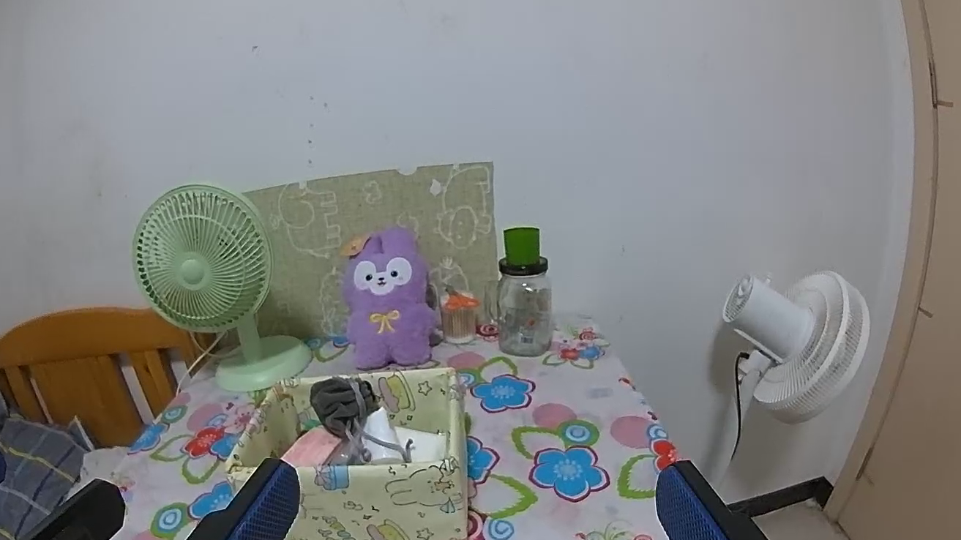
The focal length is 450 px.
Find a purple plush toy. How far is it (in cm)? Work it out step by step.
Position in the image: (384, 287)
Endpoints: (346, 301), (426, 293)
Span in the image = √((426 - 346)² + (301 - 293)²) = 80 px
Actual span ≈ 12.5 cm
Depth = focal length · actual span / span in the image = 450 · 12.5 / 80 = 70.3 cm
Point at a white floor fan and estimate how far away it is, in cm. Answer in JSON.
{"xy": [811, 333], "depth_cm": 61.7}
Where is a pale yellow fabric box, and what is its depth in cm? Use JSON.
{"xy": [376, 505], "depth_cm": 32.9}
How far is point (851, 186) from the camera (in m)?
0.71
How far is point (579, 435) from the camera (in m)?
0.49
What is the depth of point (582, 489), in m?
0.41
